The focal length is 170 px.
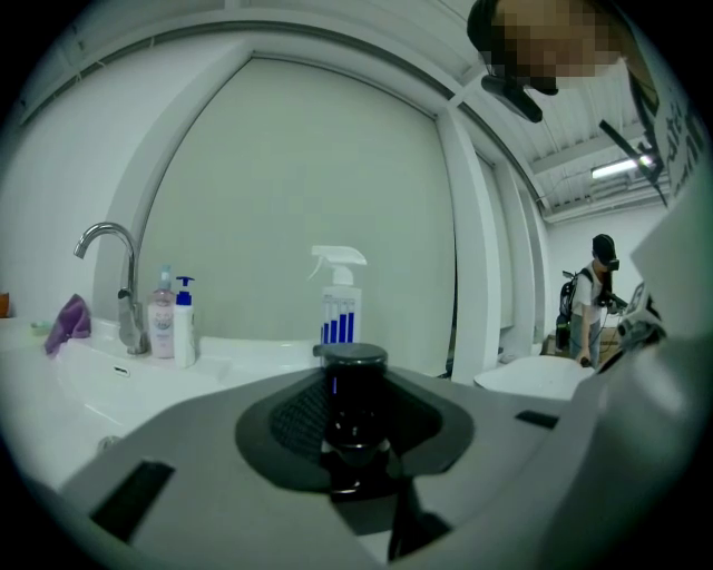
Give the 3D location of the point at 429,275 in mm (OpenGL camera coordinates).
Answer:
(398, 52, -858)

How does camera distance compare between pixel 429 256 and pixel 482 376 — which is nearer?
pixel 482 376

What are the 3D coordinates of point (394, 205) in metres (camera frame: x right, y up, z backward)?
(0.198, 0.401, -0.783)

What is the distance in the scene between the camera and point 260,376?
278mm

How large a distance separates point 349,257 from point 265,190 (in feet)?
1.764

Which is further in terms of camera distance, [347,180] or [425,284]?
[425,284]

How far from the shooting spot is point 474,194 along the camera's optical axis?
0.847 metres

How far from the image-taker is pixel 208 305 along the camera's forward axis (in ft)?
1.487

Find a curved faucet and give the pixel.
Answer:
(133, 323)

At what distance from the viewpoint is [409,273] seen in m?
0.798

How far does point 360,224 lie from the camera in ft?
2.291

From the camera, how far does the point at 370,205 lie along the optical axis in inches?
28.50

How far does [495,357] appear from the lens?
799 mm

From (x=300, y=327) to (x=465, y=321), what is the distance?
0.912 meters

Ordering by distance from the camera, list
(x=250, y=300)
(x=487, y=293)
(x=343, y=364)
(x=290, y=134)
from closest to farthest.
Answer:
(x=343, y=364) < (x=250, y=300) < (x=290, y=134) < (x=487, y=293)

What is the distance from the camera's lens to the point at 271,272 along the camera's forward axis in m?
0.546

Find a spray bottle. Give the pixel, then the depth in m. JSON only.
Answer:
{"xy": [338, 298], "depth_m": 0.235}

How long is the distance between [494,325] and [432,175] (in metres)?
1.015

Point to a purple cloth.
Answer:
(68, 322)

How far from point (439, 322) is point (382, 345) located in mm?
393
